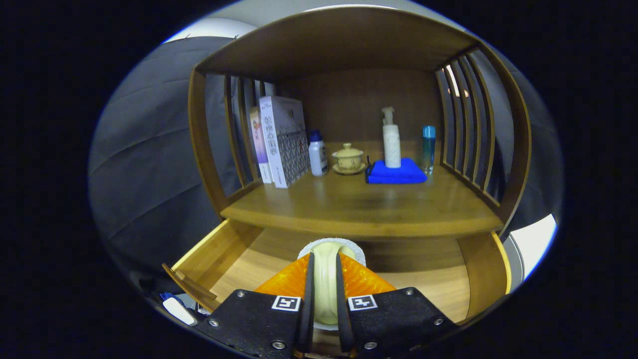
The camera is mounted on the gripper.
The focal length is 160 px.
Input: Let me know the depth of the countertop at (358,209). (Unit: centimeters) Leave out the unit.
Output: 26.1
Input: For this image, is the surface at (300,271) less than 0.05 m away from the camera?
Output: no
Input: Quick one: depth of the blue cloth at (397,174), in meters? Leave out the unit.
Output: 0.336
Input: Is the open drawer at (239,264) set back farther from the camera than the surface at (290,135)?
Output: no
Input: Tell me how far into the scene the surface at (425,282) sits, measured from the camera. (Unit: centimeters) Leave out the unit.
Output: 18.7
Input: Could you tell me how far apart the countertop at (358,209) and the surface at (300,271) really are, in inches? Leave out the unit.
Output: 6.9
